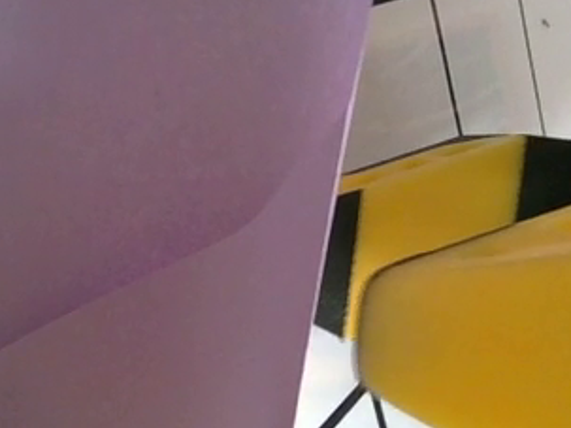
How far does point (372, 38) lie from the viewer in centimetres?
23.0

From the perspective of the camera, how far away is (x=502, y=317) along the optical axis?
0.276 feet

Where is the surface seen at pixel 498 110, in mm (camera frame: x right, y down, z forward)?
(89, -43, 316)

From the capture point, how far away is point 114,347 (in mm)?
105

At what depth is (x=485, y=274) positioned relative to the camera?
85 mm

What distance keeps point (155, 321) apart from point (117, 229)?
15mm

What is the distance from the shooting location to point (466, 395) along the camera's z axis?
0.09 meters

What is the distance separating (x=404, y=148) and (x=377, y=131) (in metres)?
0.02

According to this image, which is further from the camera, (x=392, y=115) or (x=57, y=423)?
(x=392, y=115)

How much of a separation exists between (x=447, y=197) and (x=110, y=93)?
7.4 centimetres

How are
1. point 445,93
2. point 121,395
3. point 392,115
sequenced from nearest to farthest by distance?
1. point 121,395
2. point 392,115
3. point 445,93

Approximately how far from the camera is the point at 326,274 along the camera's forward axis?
14.4 centimetres

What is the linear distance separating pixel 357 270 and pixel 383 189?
0.054ft

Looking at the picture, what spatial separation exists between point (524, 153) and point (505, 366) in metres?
0.08

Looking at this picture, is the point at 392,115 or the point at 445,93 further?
the point at 445,93

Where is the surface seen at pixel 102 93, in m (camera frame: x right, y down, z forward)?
(-0.026, -0.017, 0.107)

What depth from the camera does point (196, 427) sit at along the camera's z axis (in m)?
0.10

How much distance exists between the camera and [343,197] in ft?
0.47

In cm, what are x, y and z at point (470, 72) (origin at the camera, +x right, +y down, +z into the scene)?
(7.1, -5.4, 29.3)

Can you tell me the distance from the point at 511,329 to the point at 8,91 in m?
0.08

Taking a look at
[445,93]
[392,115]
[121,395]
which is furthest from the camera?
[445,93]

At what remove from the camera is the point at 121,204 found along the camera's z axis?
0.11 m
